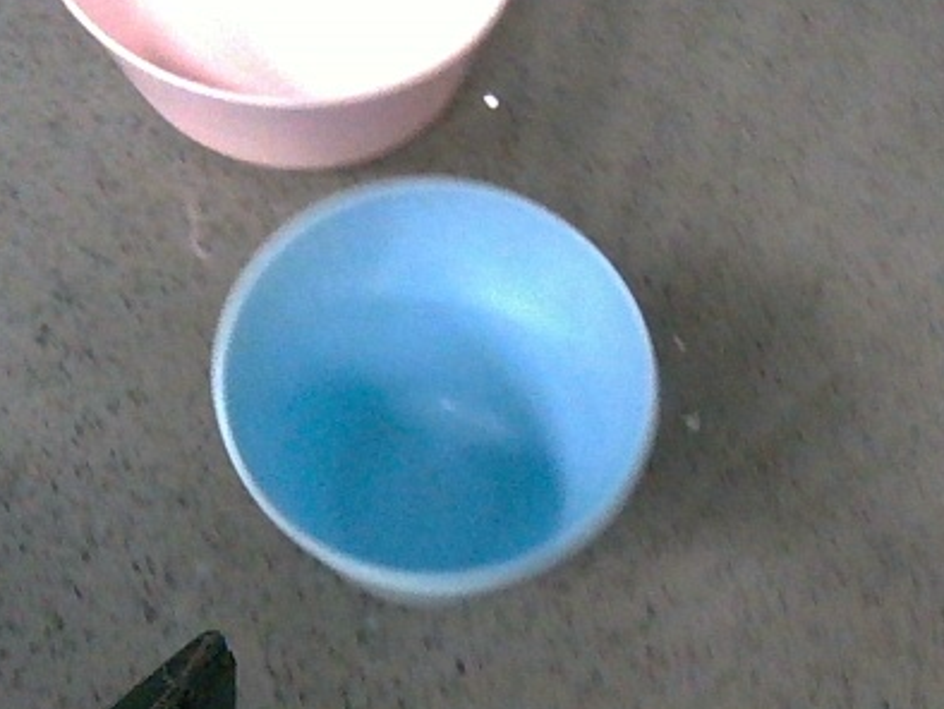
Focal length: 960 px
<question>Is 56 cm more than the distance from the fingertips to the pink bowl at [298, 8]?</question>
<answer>Yes</answer>
